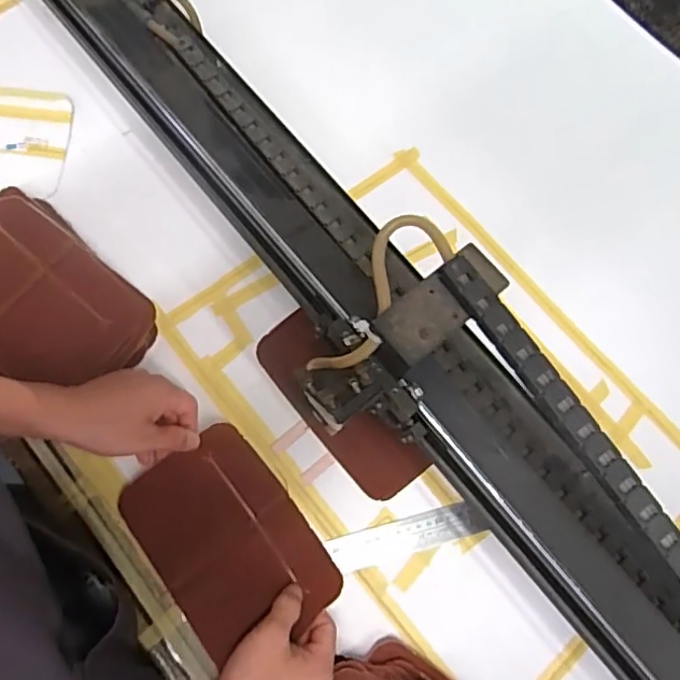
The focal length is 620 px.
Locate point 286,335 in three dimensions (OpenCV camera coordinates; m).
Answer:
(-0.054, -0.006, 0.614)

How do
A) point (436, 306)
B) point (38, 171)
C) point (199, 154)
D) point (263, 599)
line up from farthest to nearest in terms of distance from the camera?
1. point (38, 171)
2. point (263, 599)
3. point (199, 154)
4. point (436, 306)

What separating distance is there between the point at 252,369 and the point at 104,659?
0.881 ft

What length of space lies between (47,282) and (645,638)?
0.561m

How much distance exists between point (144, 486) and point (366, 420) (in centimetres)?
21.7

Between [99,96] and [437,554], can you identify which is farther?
[99,96]

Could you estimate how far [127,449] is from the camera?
510mm

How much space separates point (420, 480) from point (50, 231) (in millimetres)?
431

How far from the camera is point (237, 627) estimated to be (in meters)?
0.541

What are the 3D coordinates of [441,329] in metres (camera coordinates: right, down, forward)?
(0.067, -0.007, 0.411)

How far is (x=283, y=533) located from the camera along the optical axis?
57.4cm

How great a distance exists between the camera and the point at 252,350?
0.613m

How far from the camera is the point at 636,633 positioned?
42.8cm

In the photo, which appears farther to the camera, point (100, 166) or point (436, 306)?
point (100, 166)

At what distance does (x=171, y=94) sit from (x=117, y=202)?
0.555 feet

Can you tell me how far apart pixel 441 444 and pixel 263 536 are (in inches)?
8.25

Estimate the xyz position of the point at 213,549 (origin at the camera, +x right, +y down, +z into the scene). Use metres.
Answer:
(-0.115, 0.188, 0.562)

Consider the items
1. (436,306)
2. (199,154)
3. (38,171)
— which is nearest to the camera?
(436,306)

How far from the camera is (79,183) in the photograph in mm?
634

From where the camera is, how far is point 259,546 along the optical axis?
0.566 m

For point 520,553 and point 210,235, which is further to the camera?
point 210,235

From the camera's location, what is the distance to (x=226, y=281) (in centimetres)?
62.8

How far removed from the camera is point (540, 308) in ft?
2.121
